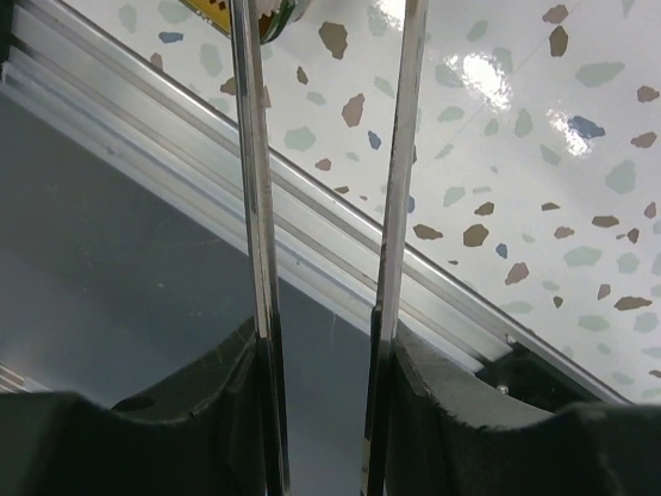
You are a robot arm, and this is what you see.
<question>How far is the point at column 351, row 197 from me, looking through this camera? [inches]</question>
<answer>12.3 in, roughly.</answer>
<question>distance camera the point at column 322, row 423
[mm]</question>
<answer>472 mm.</answer>
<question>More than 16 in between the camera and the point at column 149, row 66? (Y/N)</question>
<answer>N.</answer>
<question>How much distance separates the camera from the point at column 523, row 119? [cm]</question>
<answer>Somewhere near 25.3 cm.</answer>
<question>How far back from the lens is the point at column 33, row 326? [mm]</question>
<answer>Depth: 515 mm.</answer>
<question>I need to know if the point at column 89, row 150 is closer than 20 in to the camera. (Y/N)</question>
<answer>Y.</answer>
